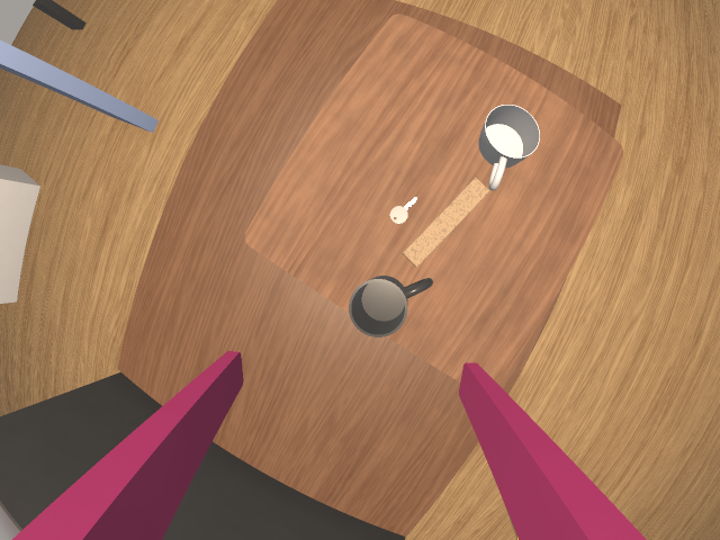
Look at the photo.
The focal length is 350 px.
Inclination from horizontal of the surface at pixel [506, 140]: 0 degrees
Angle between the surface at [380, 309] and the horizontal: 0 degrees
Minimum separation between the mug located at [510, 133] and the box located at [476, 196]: 0.6 inches
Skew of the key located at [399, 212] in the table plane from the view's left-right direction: 43 degrees
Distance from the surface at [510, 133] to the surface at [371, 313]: 12.8 inches
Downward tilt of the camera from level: 82 degrees
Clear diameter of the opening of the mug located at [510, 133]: 2.9 inches
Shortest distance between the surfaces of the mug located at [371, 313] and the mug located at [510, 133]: 5.5 inches
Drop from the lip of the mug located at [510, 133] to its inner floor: 2.3 inches
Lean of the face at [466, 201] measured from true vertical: 90 degrees
